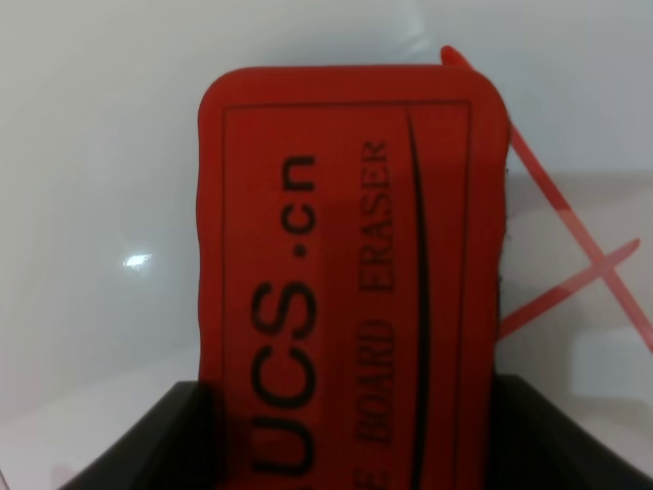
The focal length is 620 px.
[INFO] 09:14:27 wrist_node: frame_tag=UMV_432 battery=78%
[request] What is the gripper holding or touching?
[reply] The gripper is holding a red board eraser.
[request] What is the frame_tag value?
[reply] UMV_432
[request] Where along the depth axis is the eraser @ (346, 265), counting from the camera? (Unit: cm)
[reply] about 10.1 centimetres
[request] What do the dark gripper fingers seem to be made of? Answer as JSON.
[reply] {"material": "black plastic or rubber"}
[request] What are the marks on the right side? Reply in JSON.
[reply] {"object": "crossing red lines"}
